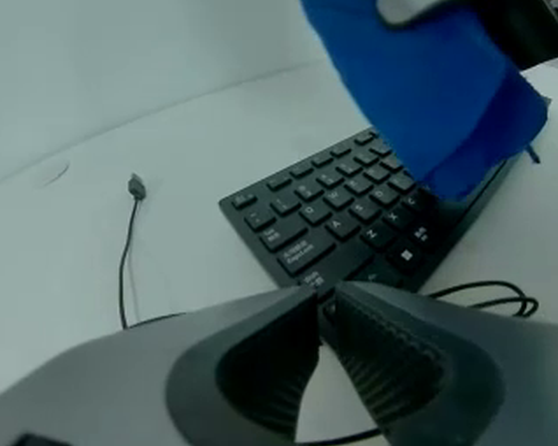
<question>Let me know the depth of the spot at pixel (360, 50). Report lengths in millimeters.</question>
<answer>Around 109 mm.</answer>
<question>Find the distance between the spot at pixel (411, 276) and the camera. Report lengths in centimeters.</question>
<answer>About 13.5 cm from the camera.</answer>
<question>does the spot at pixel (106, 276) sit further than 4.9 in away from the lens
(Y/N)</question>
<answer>Y.</answer>
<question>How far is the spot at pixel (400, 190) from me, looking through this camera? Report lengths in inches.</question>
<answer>6.7 in or so.</answer>
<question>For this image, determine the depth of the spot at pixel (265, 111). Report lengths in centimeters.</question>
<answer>I'd estimate 35.2 cm.</answer>
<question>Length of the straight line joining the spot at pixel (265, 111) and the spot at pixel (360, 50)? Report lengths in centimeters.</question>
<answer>Close to 26.0 cm.</answer>
